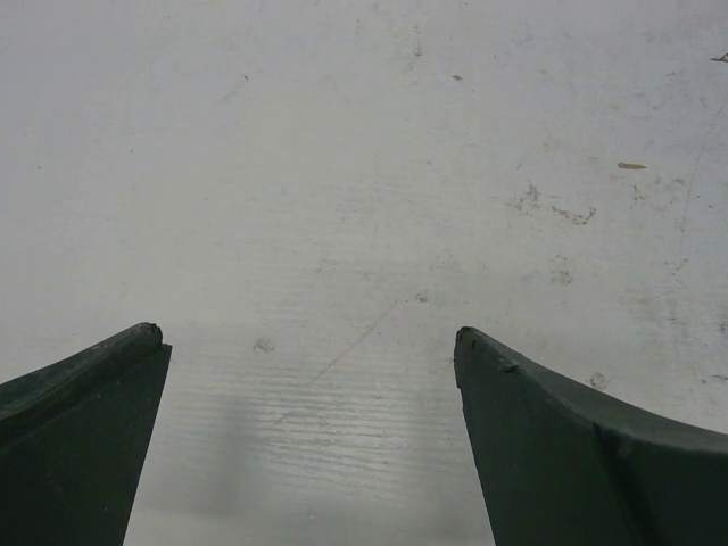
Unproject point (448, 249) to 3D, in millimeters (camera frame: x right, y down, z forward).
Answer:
(38, -10, 227)

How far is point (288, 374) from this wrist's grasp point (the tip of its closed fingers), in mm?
61

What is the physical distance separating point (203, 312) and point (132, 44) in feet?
0.586

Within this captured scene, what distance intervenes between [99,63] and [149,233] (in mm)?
124

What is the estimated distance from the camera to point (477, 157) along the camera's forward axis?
0.249m

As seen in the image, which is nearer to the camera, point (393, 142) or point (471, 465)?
point (471, 465)

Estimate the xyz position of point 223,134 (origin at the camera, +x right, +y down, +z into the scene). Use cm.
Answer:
(-7.4, -7.2, 25.3)

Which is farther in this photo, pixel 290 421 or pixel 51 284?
pixel 51 284

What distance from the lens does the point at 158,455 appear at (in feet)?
0.616

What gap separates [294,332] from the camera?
210 millimetres

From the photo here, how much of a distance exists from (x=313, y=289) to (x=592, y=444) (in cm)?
15.7

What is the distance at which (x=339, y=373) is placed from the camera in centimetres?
20.3

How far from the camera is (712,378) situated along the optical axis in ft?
0.673

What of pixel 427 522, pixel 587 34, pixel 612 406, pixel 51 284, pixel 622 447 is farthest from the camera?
pixel 587 34

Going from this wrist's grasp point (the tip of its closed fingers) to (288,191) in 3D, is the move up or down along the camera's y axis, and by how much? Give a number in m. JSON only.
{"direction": "up", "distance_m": 0.058}

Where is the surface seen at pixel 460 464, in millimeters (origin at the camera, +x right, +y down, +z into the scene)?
(36, 73, 189)

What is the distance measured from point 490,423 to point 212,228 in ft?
0.535

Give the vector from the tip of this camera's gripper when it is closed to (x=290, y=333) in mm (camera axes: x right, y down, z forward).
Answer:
(-14, 7, 61)

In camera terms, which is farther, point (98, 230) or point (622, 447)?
point (98, 230)

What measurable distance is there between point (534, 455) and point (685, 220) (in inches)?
7.56

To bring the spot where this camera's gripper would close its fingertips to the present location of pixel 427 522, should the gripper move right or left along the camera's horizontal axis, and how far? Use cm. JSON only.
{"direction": "right", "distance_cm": 4.0}

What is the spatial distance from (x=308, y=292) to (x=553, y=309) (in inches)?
4.14

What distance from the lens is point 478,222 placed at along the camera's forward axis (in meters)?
0.234

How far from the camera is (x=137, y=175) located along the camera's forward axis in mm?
242

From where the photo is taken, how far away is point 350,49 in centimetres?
27.9

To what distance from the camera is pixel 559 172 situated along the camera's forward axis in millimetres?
246

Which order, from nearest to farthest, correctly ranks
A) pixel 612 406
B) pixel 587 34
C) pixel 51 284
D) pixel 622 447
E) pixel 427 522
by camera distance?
pixel 622 447 < pixel 612 406 < pixel 427 522 < pixel 51 284 < pixel 587 34
